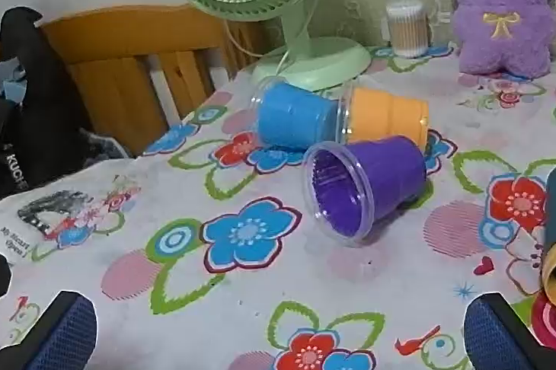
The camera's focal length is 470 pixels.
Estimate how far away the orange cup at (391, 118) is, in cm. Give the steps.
Physical size ~ 7.2 cm
Opposite edges: (347, 114), (428, 122)
Size in the image = sqrt((428 - 347)**2 + (122 - 114)**2) = 81 px
Depth = focal length * physical size / size in the image = 470 * 7.2 / 81 = 41.8 cm
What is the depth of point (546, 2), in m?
0.489
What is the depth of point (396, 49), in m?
0.650
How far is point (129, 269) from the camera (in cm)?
38.7
